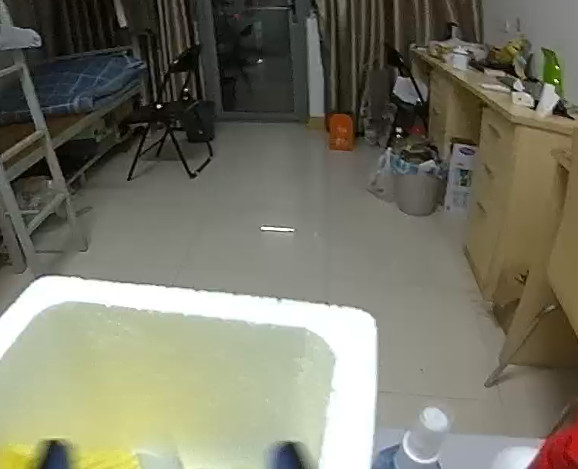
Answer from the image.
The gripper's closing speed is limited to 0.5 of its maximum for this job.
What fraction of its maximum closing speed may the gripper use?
The gripper may use up to 0.5 of its maximum closing speed.
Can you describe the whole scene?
This is an indoor room with a shiny pale tiled floor, a metal-framed bed with a ladder on the left and cluttered wooden desks along the right. A glass door with striped curtains is at the back, with a black folding chair and a full trash bin nearer the sides. In the foreground is an open white box with a pale yellowish interior, next to a bottle with a white cap.
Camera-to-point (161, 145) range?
Point (161, 145) lies at roughly 3.09 m from the camera.
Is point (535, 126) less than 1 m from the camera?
No
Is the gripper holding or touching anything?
Nothing that can be clearly seen
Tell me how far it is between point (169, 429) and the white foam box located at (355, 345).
The actual distance between point (169, 429) and the white foam box located at (355, 345) is close to 0.12 m.
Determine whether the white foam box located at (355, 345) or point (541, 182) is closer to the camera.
Measured from the camera, the closer of the white foam box located at (355, 345) and point (541, 182) is the white foam box located at (355, 345).
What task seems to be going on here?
Possibly handling something in a white box
